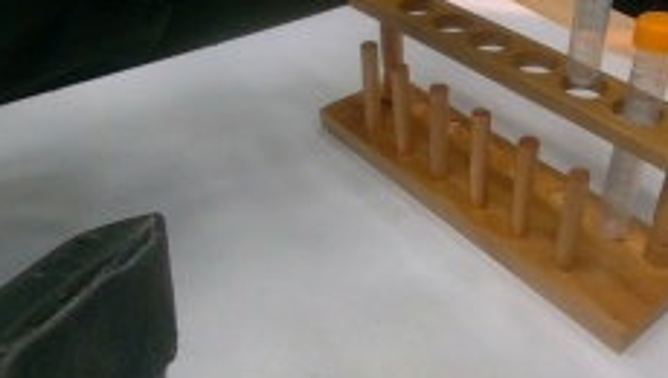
Along the viewing direction, how far away is the surface at [184, 254], in centimeters? Roughly is fine. Use a full sentence.
=> Relative to the camera, the surface at [184, 254] sits at a depth of 35 cm.
Range to the surface at [370, 161], in centimeters? Roughly is fine. Use a full sentence.
=> The depth of the surface at [370, 161] is 39 cm.
Which of the surface at [364, 376] and the surface at [460, 24] is the camera farther from? Use a full sentence.
=> Between the surface at [364, 376] and the surface at [460, 24], the one lying at greater depth is the surface at [460, 24].
In terms of distance to the camera, which is greater: the surface at [646, 143] or the surface at [326, 181]? Use a full sentence.
=> Between the surface at [646, 143] and the surface at [326, 181], the object deeper in the scene is the surface at [326, 181].
Distance between the surface at [265, 303] and the surface at [370, 161] please
Answer in centimeters. Roughly is fine. Use a full sentence.
=> Between the surface at [265, 303] and the surface at [370, 161], the distance is 12 cm.
Is the surface at [265, 303] more than 20 cm from where the picture was taken? (yes/no)
=> yes
How far is the surface at [326, 181] located from the surface at [646, 143], in centimeters? Roughly is fine. Use a full sentence.
=> The estimated distance from the surface at [646, 143] to the surface at [326, 181] is 19 cm.
